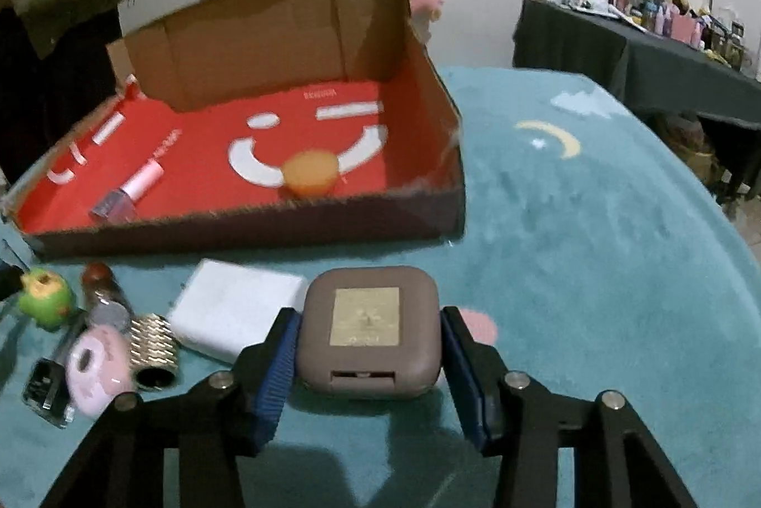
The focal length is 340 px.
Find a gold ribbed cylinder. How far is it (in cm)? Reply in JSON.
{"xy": [155, 346], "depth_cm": 12.7}
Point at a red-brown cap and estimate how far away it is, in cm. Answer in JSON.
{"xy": [100, 282], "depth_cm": 15.5}
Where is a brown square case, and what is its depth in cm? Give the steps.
Position in the image: (369, 338)
Endpoints: (299, 332), (440, 332)
Span in the image = 440 - 299 = 141 px
Physical span ≈ 4.6 cm
Distance = focal length * physical span / span in the image = 340 * 4.6 / 141 = 11.1 cm
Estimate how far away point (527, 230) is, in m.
0.182
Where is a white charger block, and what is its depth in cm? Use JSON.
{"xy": [233, 305], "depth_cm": 13.8}
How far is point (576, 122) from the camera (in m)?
0.277
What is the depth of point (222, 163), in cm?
26.8
